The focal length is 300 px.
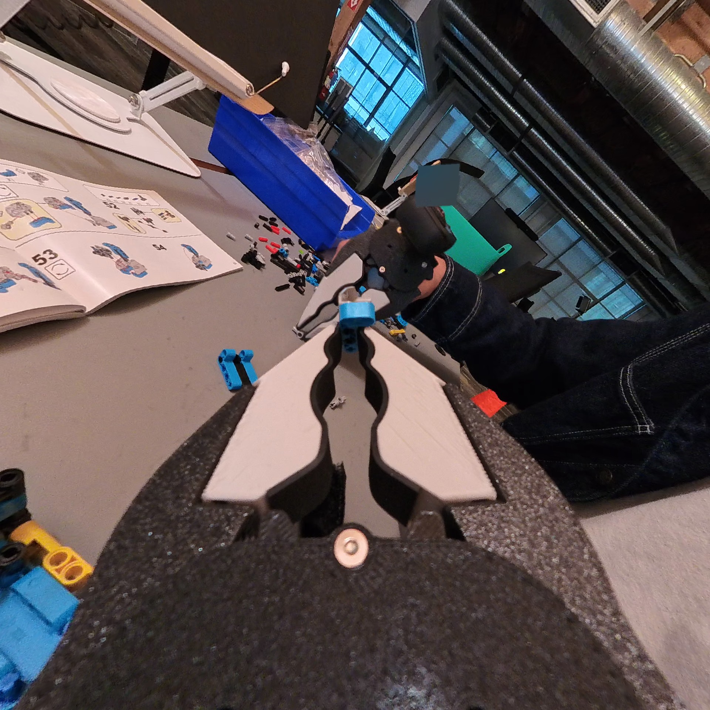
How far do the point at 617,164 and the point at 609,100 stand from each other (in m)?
0.871

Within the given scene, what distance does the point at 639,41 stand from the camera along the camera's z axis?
2.322 meters

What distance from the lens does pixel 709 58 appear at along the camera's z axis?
2.599 meters

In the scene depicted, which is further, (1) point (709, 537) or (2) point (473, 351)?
(2) point (473, 351)

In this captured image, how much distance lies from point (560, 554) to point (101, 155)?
47.6 cm

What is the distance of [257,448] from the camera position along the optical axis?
7.4 cm

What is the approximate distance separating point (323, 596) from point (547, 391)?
455 mm

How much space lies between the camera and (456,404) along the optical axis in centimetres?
8.8

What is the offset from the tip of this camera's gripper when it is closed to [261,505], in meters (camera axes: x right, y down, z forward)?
(-0.020, 0.046, -0.090)

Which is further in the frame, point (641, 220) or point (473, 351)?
point (641, 220)

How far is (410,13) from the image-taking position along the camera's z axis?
164.58 inches

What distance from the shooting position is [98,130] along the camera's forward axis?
338mm

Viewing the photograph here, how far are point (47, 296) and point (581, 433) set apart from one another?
45.7cm

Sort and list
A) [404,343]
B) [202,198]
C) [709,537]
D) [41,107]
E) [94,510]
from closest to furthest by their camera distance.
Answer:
[94,510]
[709,537]
[41,107]
[202,198]
[404,343]

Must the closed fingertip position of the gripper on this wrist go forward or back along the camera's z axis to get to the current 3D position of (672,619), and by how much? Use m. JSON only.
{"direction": "forward", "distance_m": 0.050}

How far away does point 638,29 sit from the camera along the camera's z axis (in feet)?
7.554

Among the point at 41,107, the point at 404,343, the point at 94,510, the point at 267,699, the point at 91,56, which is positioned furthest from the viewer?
the point at 91,56

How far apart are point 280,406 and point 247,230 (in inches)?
16.29

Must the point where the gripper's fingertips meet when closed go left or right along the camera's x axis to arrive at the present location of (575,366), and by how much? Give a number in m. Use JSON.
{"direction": "right", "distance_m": 0.283}

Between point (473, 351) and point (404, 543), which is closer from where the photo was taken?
point (404, 543)

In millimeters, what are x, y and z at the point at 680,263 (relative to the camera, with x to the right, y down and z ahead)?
(4621, -1303, 4223)

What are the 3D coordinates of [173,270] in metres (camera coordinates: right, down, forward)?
(-0.161, -0.075, 0.264)

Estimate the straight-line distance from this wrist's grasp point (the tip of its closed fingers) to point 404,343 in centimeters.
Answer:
40.5

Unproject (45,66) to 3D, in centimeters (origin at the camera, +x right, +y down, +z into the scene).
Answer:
(-36.3, -33.9, 34.9)

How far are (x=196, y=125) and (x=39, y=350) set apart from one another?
0.627 meters

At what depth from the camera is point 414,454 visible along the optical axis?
0.239 ft

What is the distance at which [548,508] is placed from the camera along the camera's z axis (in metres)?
0.062
